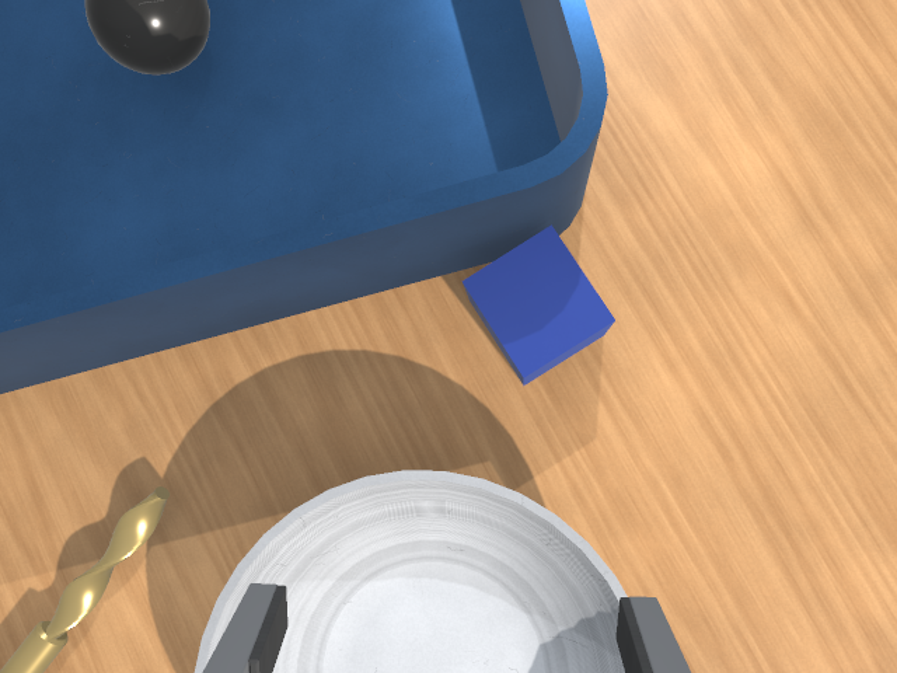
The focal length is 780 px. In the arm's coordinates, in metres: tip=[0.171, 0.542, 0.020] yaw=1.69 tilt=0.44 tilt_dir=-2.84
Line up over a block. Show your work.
Block: at (538, 304)
Where the gripper would land: (480, 543)
Gap right in the picture ≈ 0.018 m
Gap up in the picture ≈ 0.077 m
Picture right, in the arm's axes = (cos(yaw), sin(yaw)) = (cos(1.69), sin(1.69)) = (-0.119, 0.993)
Picture up, in the arm's axes = (-sin(yaw), cos(yaw)) = (-0.993, -0.119)
Move = gap right × picture right + gap up × picture up = 0.018 × (-0.119, 0.993) + 0.077 × (-0.993, -0.119) = (-0.079, 0.009) m
Target = tip + move = (0.171, 0.542) + (-0.079, 0.009) = (0.092, 0.551) m
Length of the move = √((-0.079)² + 0.009²) = 0.080 m
Lined up before the move (within 0.02 m)? 0.080 ≥ 0.02, so no
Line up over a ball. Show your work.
Ball: at (150, 32)
Where the gripper would land: (480, 543)
Gap right in the picture ≈ -0.117 m
Gap up in the picture ≈ 0.171 m
Picture right, in the arm's axes = (cos(yaw), sin(yaw)) = (cos(1.69), sin(1.69)) = (-0.119, 0.993)
Picture up, in the arm's axes = (-sin(yaw), cos(yaw)) = (-0.993, -0.119)
Move = gap right × picture right + gap up × picture up = -0.117 × (-0.119, 0.993) + 0.171 × (-0.993, -0.119) = (-0.156, -0.137) m
Target = tip + move = (0.171, 0.542) + (-0.156, -0.137) = (0.015, 0.405) m
Length of the move = √((-0.156)² + (-0.137)²) = 0.208 m
Lined up before the move (within 0.02 m)? 0.208 ≥ 0.02, so no
